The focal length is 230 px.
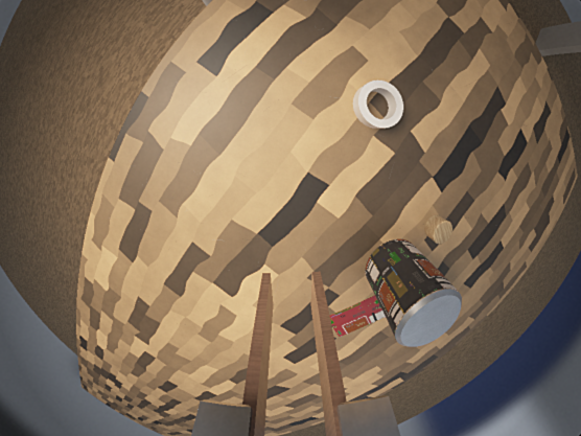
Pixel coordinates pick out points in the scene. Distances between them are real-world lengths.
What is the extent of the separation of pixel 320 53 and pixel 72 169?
74.22 inches

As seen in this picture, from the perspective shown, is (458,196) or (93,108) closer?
(458,196)

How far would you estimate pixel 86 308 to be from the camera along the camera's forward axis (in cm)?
31.0

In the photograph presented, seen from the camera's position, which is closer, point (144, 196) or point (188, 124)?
point (188, 124)

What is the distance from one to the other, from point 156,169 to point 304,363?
14.65 inches

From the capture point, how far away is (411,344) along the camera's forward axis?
17.1 cm

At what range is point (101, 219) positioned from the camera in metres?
0.241

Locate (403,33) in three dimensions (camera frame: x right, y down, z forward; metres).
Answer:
(0.126, -0.204, 0.169)

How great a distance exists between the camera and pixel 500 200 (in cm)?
23.6

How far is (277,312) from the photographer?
290 mm

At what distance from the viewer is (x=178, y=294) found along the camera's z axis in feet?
0.923

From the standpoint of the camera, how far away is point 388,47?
0.177m

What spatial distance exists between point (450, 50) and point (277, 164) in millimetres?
261

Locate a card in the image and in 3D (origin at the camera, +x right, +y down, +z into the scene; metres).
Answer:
(356, 316), at (0.096, 0.141, 0.295)

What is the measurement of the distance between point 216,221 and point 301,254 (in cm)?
10.4

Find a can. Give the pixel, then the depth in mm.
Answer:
[412,293], 168 mm

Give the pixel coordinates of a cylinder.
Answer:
[438,229]

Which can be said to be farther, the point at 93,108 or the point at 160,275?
the point at 93,108

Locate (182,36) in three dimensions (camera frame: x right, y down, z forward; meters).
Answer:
(-0.117, -0.198, 0.169)

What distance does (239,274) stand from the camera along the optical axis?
0.268 metres
